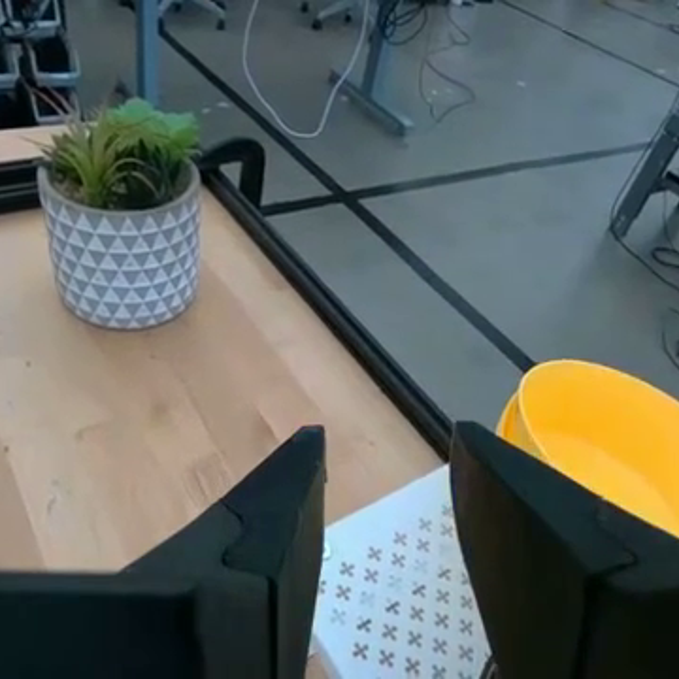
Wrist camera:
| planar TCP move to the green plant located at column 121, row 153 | 16.9 cm left; 2.7 cm up |
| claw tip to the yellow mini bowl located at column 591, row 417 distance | 26.0 cm |
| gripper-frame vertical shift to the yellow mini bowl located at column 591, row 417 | 9.8 cm down |
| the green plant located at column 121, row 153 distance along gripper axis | 39.8 cm |
